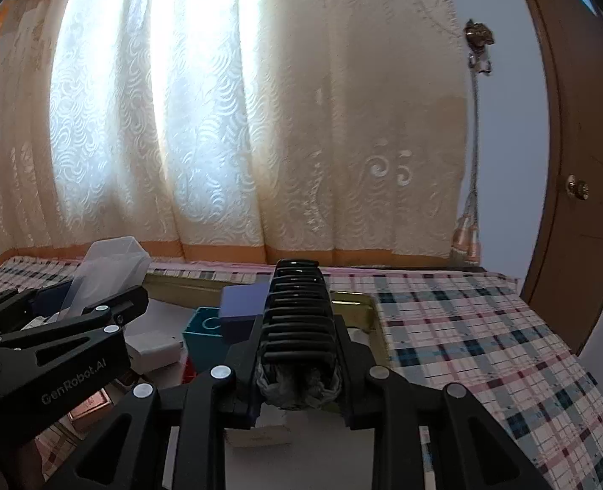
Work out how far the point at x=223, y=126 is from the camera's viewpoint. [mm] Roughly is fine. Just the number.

314

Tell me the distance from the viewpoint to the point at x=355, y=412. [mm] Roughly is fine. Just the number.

62

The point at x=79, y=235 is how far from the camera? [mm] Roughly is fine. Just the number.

383

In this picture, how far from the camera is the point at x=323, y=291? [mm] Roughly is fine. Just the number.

108

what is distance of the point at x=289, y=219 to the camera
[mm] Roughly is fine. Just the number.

382

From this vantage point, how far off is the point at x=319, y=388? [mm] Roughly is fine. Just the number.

75

